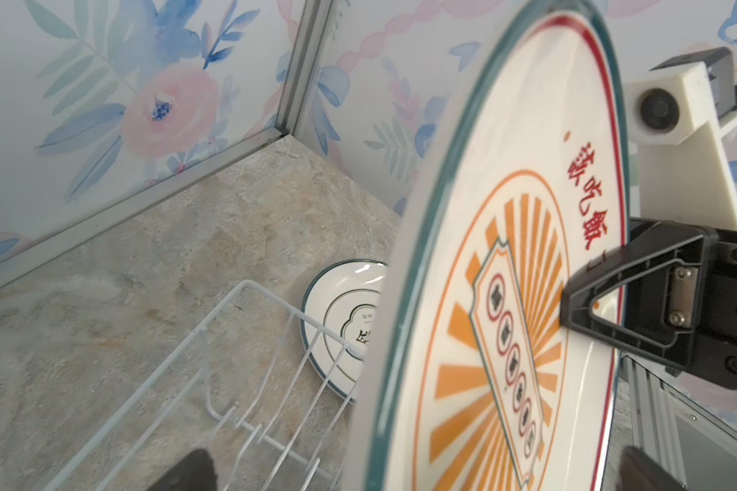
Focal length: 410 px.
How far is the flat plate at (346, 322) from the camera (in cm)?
50.6
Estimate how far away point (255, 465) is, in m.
0.364
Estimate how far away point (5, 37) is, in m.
0.303
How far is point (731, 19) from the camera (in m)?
0.466
